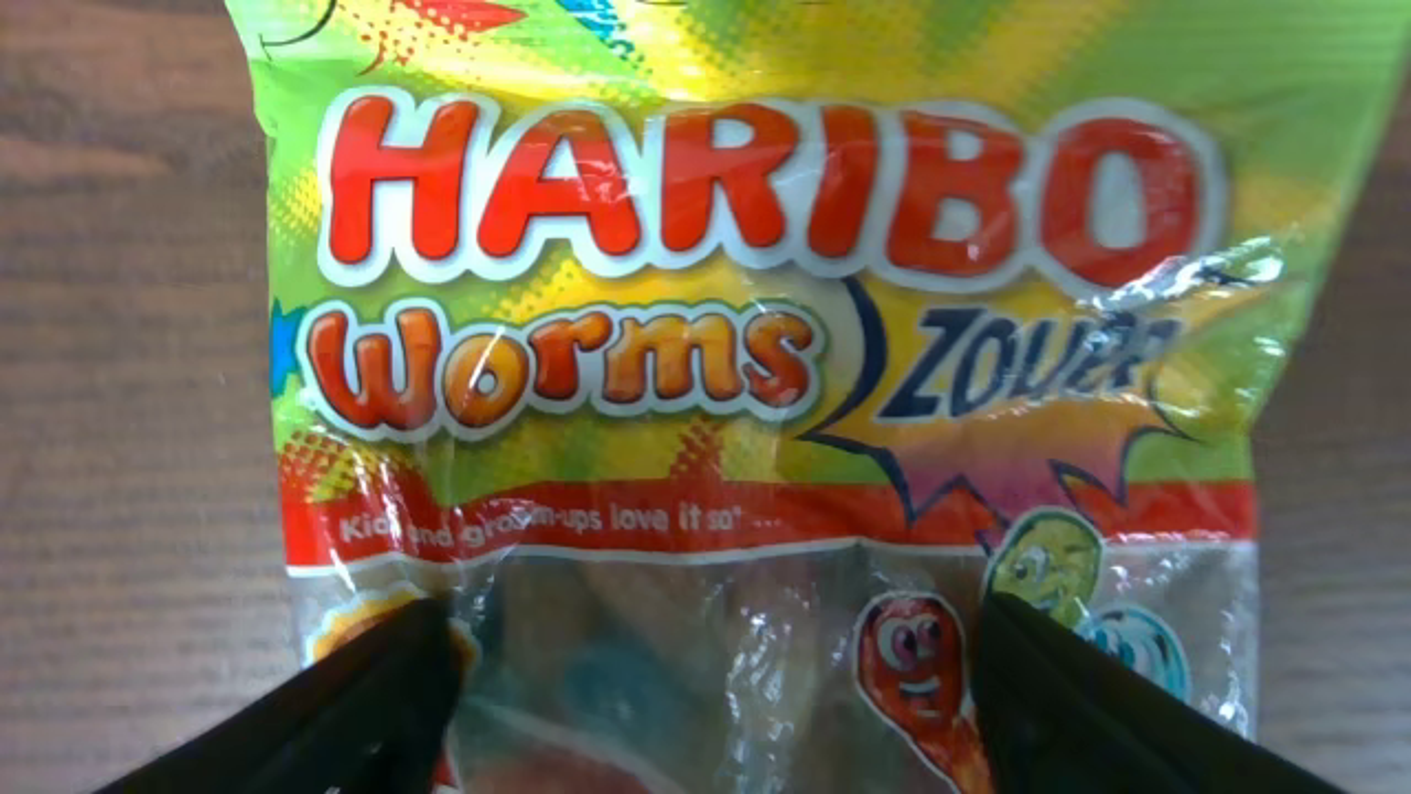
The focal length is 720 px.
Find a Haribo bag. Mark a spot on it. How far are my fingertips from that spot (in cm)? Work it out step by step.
Where the fingertips would meet: at (697, 656), depth ~ 9.5 cm
Haribo bag: at (790, 294), depth ~ 8.9 cm
Forward = object depth - fingertip depth = 8.9 - 9.5 = -0.6 cm
Right of the fingertips ~ 1.2 cm
Down from the fingertips ~ -4.7 cm
Straight-line distance = sqrt(forward**2 + right**2 + down**2) = sqrt((-0.6)**2 + 1.2**2 + (-4.7)**2) = 4.9 cm
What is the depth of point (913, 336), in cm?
9.1
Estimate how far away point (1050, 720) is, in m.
0.069
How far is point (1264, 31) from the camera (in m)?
0.107
